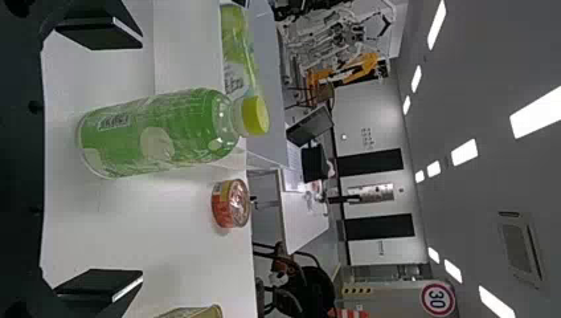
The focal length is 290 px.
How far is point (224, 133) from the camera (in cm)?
22.1
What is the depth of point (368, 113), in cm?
808.8
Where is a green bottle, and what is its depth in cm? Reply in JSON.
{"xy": [166, 131], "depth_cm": 21.4}
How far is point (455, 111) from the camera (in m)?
4.911
